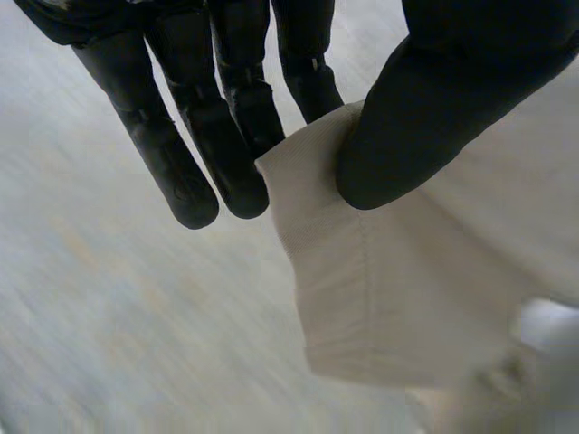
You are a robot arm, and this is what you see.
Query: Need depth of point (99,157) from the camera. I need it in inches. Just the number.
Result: 24.0
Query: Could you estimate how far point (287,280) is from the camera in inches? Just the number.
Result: 22.5
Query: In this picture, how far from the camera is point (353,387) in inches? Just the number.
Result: 21.1
